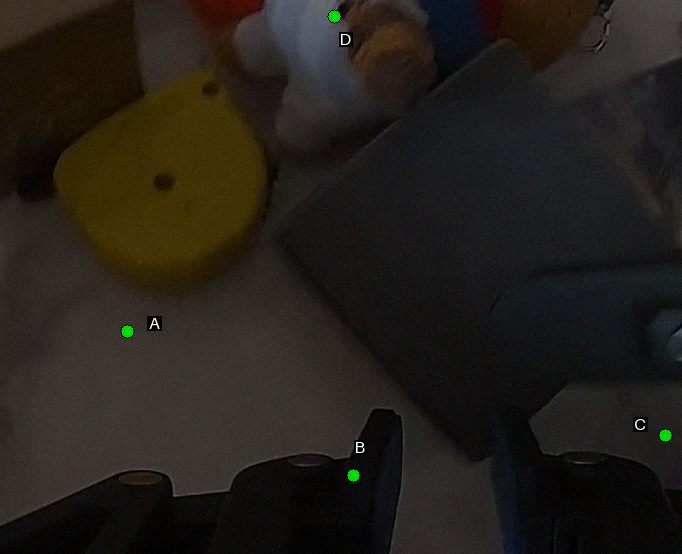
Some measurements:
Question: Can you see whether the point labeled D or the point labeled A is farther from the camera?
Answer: The point labeled A

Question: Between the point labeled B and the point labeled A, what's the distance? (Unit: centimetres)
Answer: 10.7 centimeters

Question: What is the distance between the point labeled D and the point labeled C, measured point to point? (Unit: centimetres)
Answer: 14.9 centimeters

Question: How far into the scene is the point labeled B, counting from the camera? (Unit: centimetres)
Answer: 11.0 centimeters

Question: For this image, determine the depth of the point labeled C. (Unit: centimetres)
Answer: 20.9 centimeters

